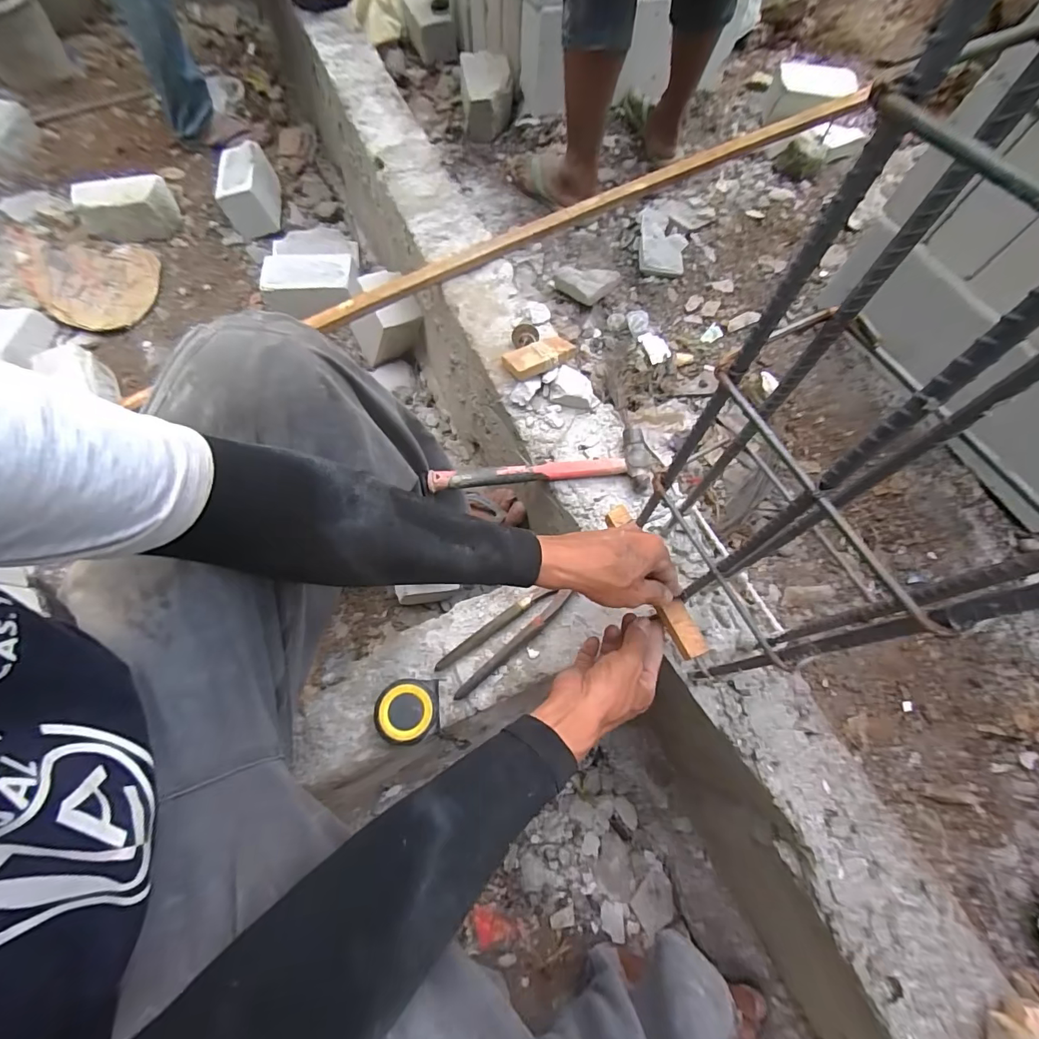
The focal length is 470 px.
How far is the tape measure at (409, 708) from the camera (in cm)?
54.0
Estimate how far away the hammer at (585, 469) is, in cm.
67.5
